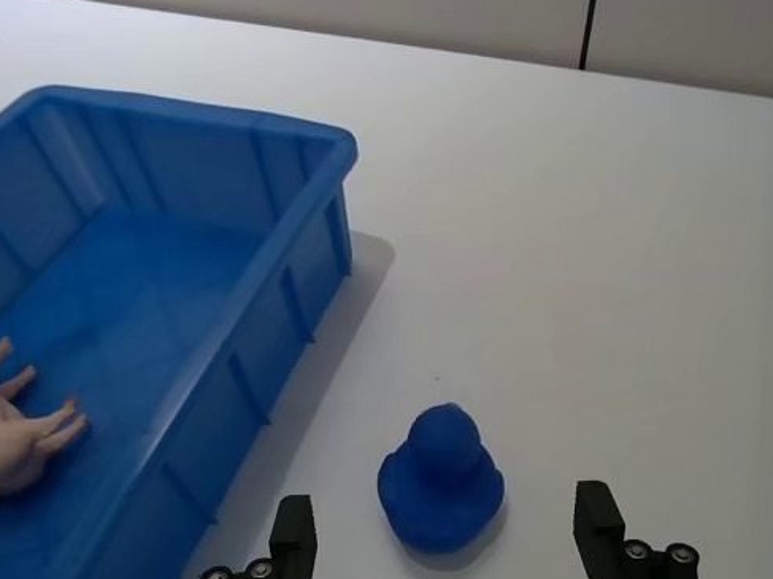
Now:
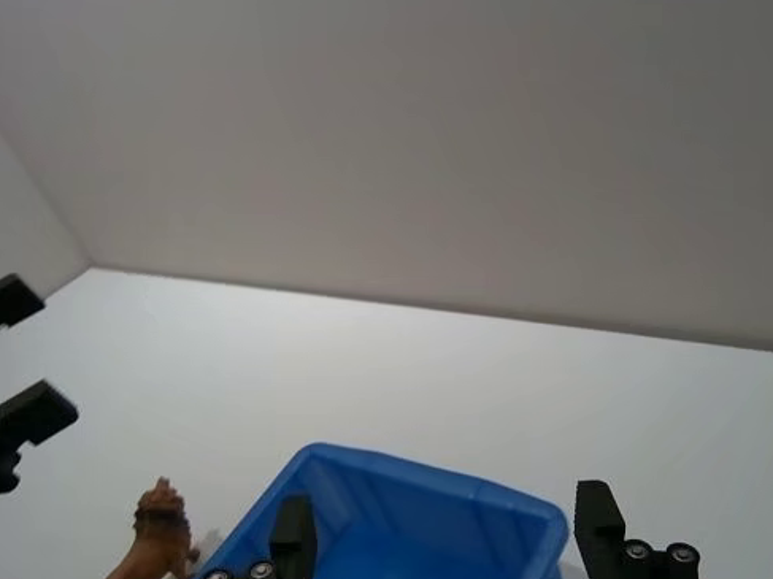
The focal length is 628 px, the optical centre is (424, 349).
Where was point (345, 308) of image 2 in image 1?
[91, 7]
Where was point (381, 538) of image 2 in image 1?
[143, 217]
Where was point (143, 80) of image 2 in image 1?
out of view
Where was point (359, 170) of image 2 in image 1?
out of view
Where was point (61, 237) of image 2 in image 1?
out of view
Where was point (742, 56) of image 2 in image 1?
out of view
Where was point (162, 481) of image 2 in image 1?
out of view
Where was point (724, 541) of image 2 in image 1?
[504, 209]
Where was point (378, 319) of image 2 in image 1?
[136, 20]
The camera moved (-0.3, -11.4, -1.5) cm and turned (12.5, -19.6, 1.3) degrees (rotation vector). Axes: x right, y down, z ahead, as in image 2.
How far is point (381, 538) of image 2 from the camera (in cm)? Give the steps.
Match in image 1: (143, 217)
Lens distortion: small
Without the rotation = (143, 217) rotated by (-12.5, 19.6, -1.3) degrees = (377, 366)
Disparity in y = 366 - 538 = -172 px
Pixels from centre = 366 - 349 = 17 px
Depth = (focal length · move down - pixels from centre · move ahead) / disparity = (628 · (-11.4) - 17 · (-1.5)) / (-172) = (-7159.2 - (-25.5)) / (-172) = -7133.7 / (-172) = 41.5 cm
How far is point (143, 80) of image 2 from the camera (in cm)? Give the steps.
Match in image 1: out of view, so can't triangulate
Depth by eye ≈ 62.1 cm
